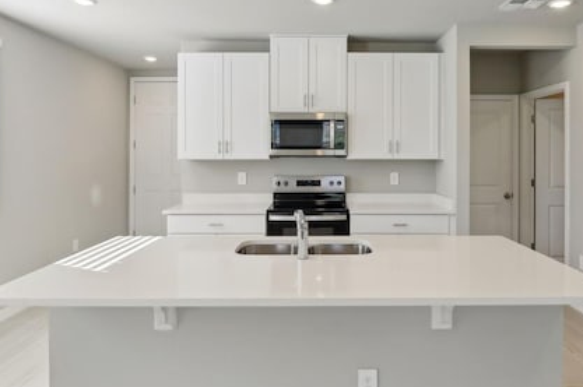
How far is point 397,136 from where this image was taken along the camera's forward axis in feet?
14.1

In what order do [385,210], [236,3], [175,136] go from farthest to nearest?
1. [175,136]
2. [385,210]
3. [236,3]

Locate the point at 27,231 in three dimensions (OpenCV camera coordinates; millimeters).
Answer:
(-2189, 310, 4279)

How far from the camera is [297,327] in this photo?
2.04 m

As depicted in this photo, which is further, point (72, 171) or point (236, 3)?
point (72, 171)

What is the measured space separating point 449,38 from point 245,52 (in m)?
1.84

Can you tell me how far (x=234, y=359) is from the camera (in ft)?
6.74

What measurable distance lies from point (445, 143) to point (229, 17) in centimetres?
208

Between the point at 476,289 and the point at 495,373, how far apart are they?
23.3 inches

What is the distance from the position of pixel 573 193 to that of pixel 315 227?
7.19 ft

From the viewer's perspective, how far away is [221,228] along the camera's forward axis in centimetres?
417

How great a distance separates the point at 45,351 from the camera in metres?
3.35

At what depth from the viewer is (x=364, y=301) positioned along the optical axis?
5.15 ft

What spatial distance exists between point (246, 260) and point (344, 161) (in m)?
2.70

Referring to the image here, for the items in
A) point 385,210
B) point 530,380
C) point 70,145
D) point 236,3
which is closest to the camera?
point 530,380

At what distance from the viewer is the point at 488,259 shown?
6.94 ft

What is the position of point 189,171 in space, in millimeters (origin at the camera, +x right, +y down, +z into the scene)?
(-958, -216, 4752)

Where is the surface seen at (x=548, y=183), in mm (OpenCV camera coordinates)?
(2717, -104, 5029)

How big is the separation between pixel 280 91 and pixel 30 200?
90.6 inches

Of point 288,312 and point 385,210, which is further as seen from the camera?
point 385,210

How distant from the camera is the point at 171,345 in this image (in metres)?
2.07

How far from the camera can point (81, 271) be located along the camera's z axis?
6.49ft

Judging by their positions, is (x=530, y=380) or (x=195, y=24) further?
(x=195, y=24)
